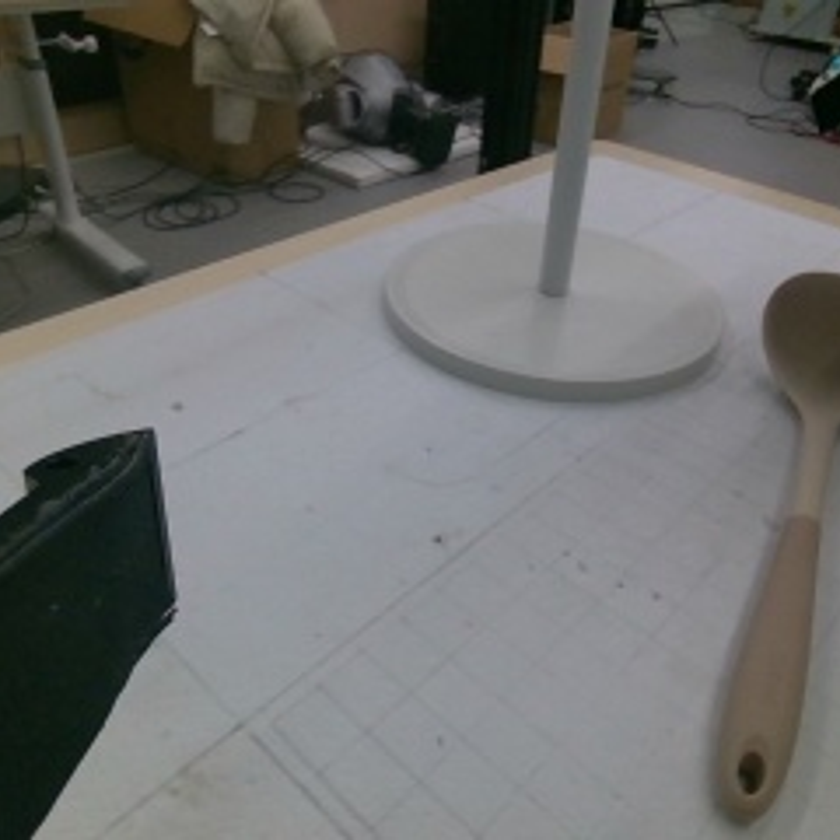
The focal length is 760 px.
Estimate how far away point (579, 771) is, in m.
0.239
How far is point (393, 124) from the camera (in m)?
2.616
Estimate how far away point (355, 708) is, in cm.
25.2
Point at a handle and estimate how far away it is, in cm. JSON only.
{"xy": [768, 691], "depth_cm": 24.8}
